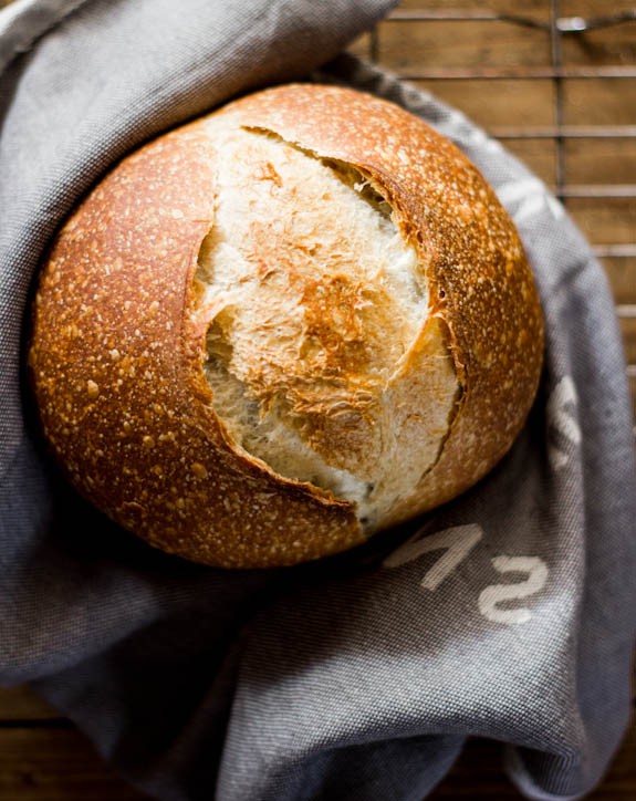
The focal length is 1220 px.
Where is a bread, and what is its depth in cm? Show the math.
Location: (285, 332)
Opposite edges: (47, 429), (515, 235)
Apparent size = sqrt((515 - 47)^2 + (429 - 235)^2) = 507 px
Physical size: about 20.5 cm
Distance from the camera = focal length * physical size / apparent size = 1220 * 20.5 / 507 = 49.3 cm
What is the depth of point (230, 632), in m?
0.587
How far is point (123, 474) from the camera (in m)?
0.499
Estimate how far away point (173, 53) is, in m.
0.543
